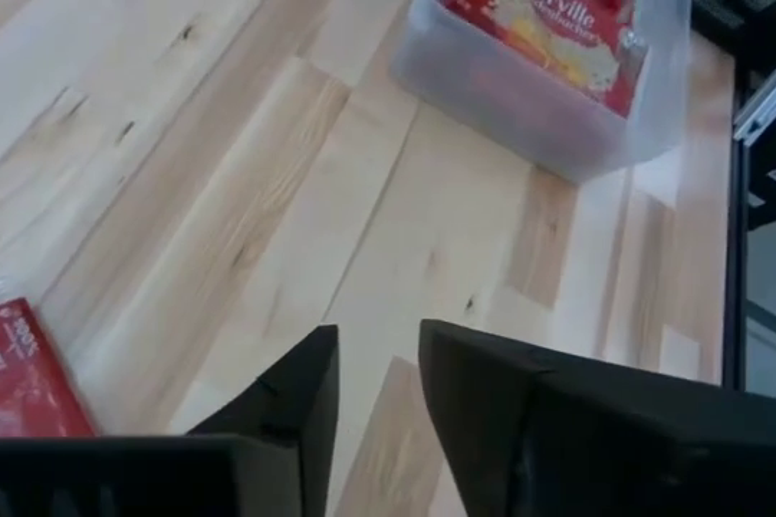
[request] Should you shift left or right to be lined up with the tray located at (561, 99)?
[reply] Right
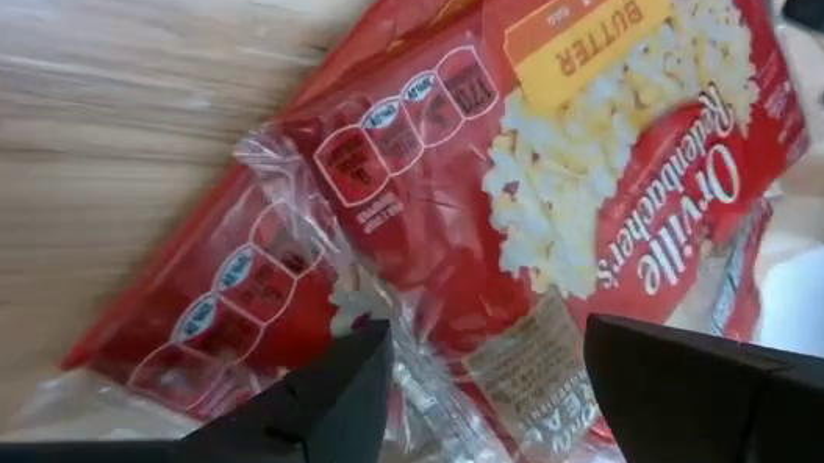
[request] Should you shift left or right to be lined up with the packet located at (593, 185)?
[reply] Right
